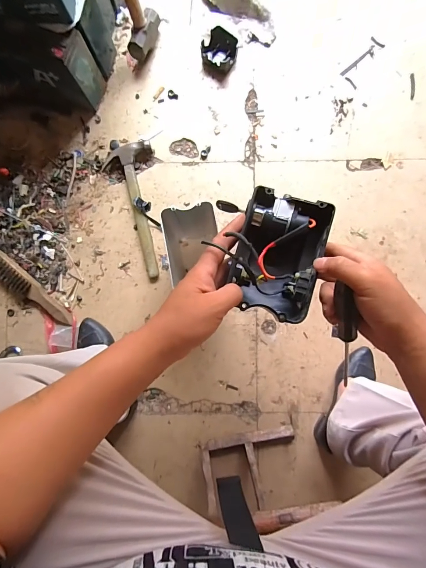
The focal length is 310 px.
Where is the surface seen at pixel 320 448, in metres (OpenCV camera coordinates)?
(0.248, 0.380, 0.716)

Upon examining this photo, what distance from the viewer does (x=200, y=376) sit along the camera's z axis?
73.3 centimetres

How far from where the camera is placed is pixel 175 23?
30.89 inches

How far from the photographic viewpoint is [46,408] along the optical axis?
0.247 m

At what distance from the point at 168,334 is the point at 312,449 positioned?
0.612m

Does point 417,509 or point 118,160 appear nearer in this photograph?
point 417,509

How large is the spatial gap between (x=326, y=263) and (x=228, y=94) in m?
0.649

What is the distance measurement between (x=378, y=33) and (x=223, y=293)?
868mm

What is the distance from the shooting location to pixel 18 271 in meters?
0.714

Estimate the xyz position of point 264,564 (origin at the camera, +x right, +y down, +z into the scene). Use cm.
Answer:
(3.8, 20.8, 23.0)

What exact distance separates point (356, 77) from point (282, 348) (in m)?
0.685

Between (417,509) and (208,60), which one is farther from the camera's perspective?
(208,60)

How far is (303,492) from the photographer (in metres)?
0.705

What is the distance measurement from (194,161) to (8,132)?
1.527 ft

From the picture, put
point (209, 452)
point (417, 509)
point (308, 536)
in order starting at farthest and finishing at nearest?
point (209, 452) → point (308, 536) → point (417, 509)

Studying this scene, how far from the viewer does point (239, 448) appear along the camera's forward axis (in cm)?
70.9

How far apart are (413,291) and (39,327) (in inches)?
35.55

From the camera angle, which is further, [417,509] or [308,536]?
[308,536]

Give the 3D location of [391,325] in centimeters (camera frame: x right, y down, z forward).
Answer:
(16.2, 3.7, 28.1)

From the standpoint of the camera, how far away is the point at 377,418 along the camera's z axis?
52.6 cm

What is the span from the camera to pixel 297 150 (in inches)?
29.83

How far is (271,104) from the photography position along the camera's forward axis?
0.765 metres

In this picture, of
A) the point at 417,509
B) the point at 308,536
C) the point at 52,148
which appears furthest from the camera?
the point at 52,148
